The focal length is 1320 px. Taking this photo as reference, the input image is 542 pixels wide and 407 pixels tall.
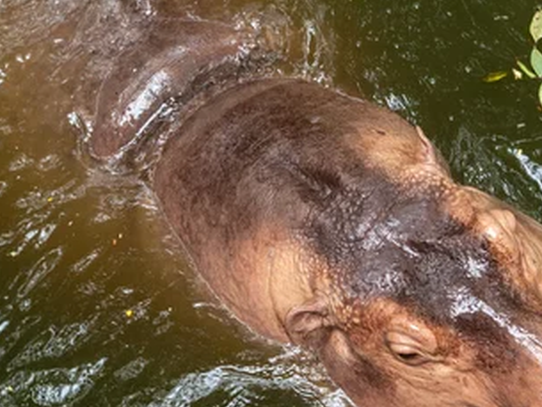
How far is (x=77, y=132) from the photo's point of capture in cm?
735

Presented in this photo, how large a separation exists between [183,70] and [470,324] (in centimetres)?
259

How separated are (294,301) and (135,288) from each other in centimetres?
137

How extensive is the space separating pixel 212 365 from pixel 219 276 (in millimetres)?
578

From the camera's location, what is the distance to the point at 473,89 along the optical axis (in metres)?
7.83

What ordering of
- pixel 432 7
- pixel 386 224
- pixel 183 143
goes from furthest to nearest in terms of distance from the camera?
pixel 432 7 > pixel 183 143 > pixel 386 224

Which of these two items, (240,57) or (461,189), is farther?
(240,57)

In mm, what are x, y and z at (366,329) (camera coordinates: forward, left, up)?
(5655, -411, -540)

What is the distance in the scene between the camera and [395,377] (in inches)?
227

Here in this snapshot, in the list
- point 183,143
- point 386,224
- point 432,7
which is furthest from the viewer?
point 432,7

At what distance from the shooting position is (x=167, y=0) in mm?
7568

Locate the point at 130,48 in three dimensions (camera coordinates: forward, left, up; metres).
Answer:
(7.34, 0.77, 0.85)

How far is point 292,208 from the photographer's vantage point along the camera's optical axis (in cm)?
597

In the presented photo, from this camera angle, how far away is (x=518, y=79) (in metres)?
7.88

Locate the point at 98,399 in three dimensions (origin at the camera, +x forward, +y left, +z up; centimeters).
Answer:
(696, 91, -103)

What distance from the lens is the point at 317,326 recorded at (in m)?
5.91

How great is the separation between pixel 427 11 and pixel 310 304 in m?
2.98

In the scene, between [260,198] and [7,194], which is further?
[7,194]

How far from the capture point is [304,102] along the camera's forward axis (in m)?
6.64

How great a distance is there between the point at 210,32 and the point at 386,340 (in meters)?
2.53

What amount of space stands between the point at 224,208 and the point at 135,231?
94cm

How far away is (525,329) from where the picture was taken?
5.22 meters

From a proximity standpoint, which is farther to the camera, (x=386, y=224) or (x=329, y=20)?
(x=329, y=20)
